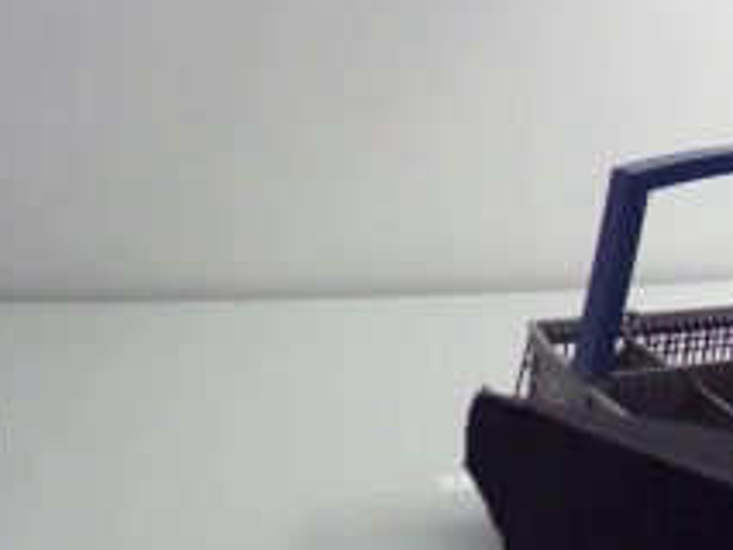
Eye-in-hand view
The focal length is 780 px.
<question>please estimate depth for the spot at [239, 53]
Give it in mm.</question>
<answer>Around 741 mm</answer>
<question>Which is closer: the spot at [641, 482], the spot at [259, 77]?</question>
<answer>The spot at [641, 482]</answer>
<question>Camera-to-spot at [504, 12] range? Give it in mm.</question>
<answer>Around 780 mm</answer>
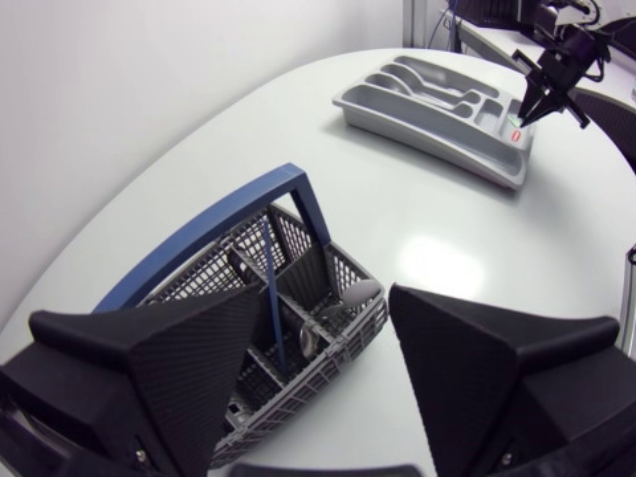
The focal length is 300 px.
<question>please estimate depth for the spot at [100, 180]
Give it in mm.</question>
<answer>Around 494 mm</answer>
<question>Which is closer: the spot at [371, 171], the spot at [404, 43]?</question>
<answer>The spot at [371, 171]</answer>
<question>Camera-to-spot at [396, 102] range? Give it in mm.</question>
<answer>Around 507 mm</answer>
